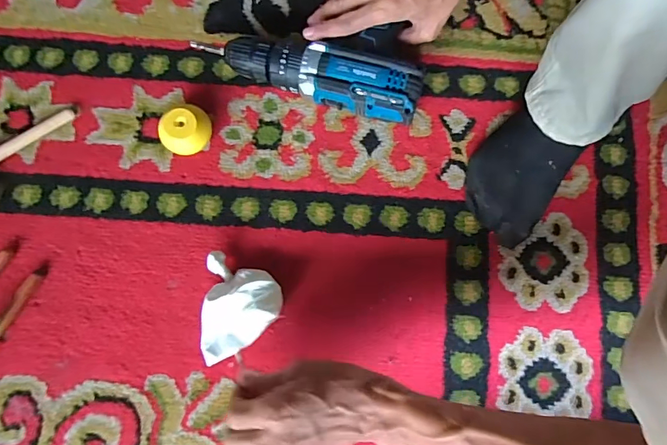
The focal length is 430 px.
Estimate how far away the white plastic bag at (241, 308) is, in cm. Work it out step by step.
Endpoints: (212, 250), (212, 366)
Actual span ≈ 10.6 cm
Span in the image = 366 - 250 = 116 px
Distance from the camera = focal length × actual span / span in the image = 430 × 10.6 / 116 = 39.3 cm
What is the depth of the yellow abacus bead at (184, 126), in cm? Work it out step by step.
Endpoints: (157, 129), (212, 129)
Actual span ≈ 5.5 cm
Span in the image = 212 - 157 = 55 px
Distance from the camera = focal length × actual span / span in the image = 430 × 5.5 / 55 = 43.0 cm
